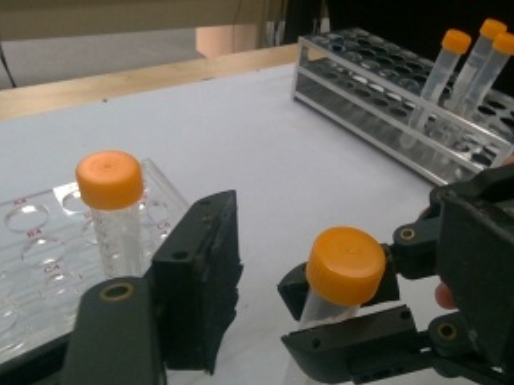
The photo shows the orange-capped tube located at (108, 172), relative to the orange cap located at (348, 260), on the left.
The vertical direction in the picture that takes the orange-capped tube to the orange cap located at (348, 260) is down.
